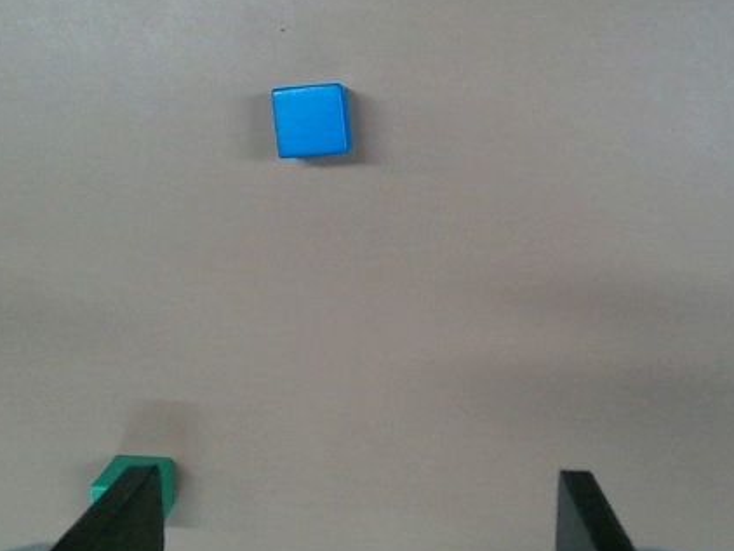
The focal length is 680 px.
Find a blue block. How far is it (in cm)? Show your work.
Position in the image: (312, 113)
Edge pixels: (308, 85), (315, 158)
Span in the image = √((315 − 308)² + (158 − 85)²) = 73 px
Real span ≈ 5.1 cm
Distance from the camera = focal length × real span ÷ span in the image = 680 × 5.1 ÷ 73 = 47.5 cm
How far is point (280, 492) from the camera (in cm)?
58.8
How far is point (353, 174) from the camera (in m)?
0.534
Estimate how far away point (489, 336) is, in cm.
56.3
